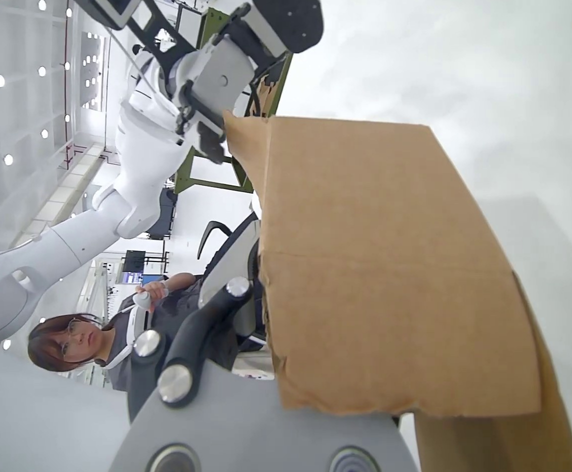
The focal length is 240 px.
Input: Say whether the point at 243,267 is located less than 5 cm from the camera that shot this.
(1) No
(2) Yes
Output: 1
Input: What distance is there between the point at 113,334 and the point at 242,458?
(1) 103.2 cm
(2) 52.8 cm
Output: 1
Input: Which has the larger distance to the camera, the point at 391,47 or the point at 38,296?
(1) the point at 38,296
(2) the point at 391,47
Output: 1
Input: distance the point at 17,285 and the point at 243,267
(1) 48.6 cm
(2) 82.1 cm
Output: 1
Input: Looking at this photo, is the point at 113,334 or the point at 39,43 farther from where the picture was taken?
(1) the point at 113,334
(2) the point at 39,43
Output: 2
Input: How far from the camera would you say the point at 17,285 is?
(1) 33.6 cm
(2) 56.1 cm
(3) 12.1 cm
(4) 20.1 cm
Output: 1
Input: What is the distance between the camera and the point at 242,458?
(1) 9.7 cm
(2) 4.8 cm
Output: 2
